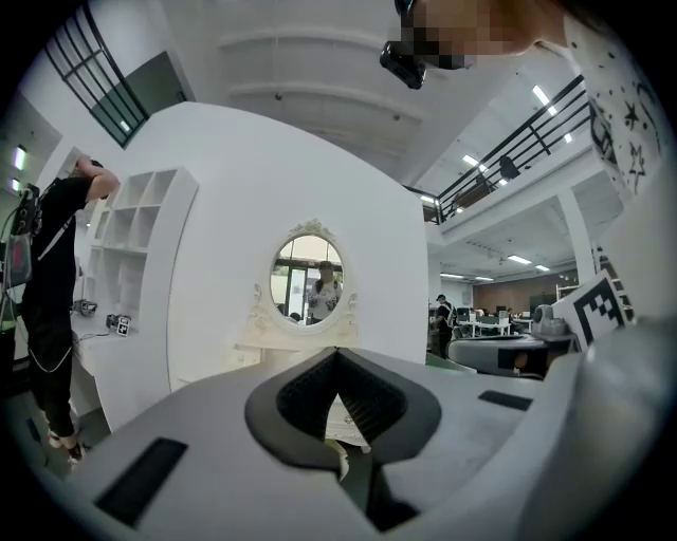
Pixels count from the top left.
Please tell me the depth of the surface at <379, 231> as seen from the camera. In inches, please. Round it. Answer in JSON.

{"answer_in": 44}

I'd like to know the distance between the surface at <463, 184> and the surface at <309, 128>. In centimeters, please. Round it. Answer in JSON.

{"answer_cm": 451}

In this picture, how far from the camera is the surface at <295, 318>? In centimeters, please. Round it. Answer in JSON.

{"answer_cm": 93}

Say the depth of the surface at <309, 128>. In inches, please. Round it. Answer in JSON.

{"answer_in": 149}

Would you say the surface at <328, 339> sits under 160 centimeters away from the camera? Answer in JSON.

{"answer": true}

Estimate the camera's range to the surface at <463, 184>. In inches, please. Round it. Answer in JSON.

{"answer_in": 119}

